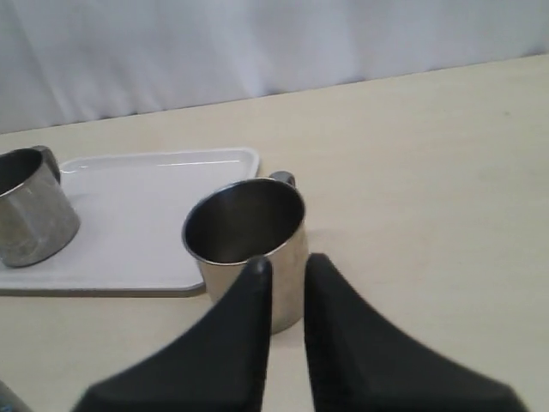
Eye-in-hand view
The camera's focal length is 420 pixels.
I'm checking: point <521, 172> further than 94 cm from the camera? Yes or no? no
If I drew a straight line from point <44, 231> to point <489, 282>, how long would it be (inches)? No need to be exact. ~15 in
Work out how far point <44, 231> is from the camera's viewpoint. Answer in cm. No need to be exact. Roughly 40 cm from the viewpoint.
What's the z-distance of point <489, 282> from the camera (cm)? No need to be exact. Roughly 30 cm.
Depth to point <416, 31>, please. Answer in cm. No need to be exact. Around 56 cm.
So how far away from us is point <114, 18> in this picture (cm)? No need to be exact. 56 cm or so.
